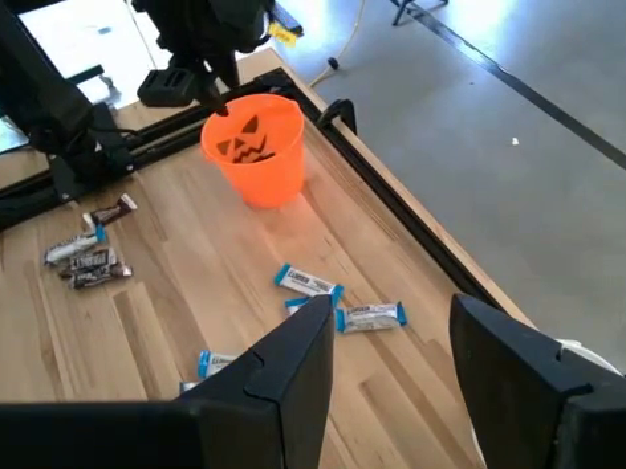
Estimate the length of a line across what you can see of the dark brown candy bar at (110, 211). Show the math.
Physical size ≈ 7.9 cm
Edge pixels: (87, 223), (133, 200)
Size in the image = √((133 - 87)² + (223 - 200)²) = 51 px
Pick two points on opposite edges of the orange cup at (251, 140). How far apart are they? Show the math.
Physical size ≈ 16.7 cm
Edge pixels: (250, 204), (253, 95)
Size in the image = √((253 - 250)² + (204 - 95)²) = 109 px
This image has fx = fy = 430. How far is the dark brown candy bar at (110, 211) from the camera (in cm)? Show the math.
Depth = focal length × physical size / size in the image = 430 × 7.9 / 51 = 66.6 cm
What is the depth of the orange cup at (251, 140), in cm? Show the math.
Depth = focal length × physical size / size in the image = 430 × 16.7 / 109 = 65.9 cm
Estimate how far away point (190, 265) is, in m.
0.625
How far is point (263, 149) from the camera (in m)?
0.712
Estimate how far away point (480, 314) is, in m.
0.090
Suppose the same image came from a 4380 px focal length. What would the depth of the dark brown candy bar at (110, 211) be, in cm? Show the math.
Depth = focal length × physical size / size in the image = 4380 × 7.9 / 51 = 678.5 cm
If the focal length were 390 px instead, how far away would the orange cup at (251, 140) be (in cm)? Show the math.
Depth = focal length × physical size / size in the image = 390 × 16.7 / 109 = 59.8 cm
